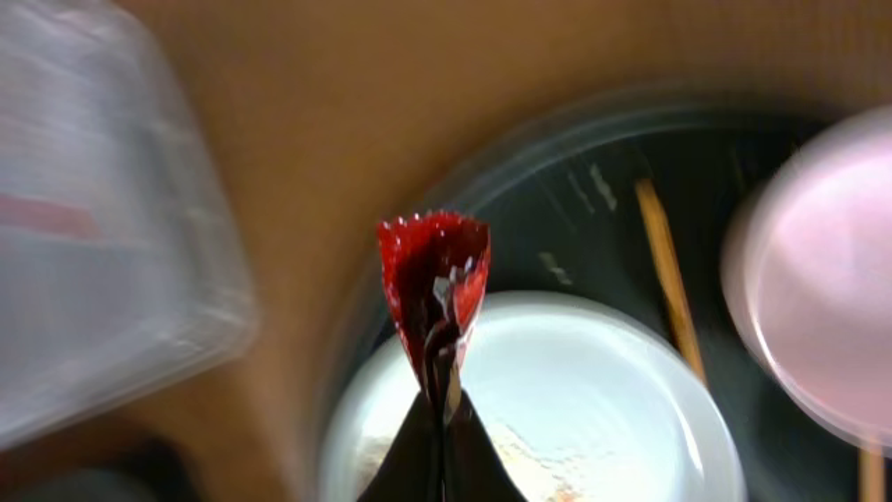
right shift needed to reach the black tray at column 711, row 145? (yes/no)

Yes.

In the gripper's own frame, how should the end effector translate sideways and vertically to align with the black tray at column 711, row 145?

122 mm right / 25 mm up.

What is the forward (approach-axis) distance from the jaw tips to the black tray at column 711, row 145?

Around 136 mm.

